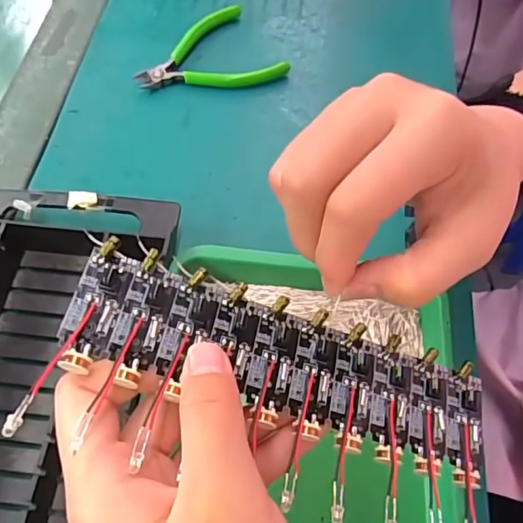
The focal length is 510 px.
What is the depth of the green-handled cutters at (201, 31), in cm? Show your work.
Edges: (135, 75), (288, 74)
True size ≈ 12.2 cm
Size in the image = √((288 − 135)² + (75 − 74)²) = 153 px
Depth = focal length × true size ÷ size in the image = 510 × 12.2 ÷ 153 = 40.7 cm
